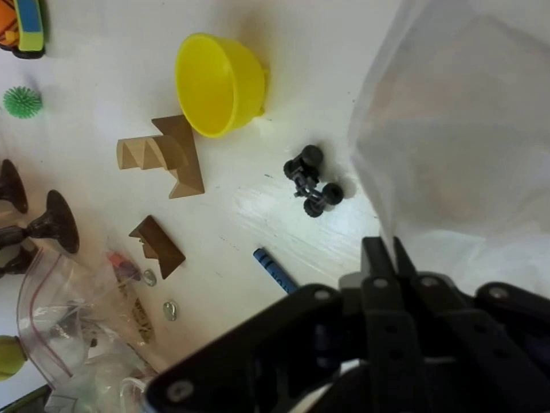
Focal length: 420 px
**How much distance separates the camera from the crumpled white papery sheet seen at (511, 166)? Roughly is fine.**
That's 17 cm.

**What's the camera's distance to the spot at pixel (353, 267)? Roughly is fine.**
26 cm from the camera.

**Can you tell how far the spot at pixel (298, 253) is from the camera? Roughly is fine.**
The spot at pixel (298, 253) sits about 30 cm away.

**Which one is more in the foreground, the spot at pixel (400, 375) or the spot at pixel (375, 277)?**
The spot at pixel (400, 375) is closest.

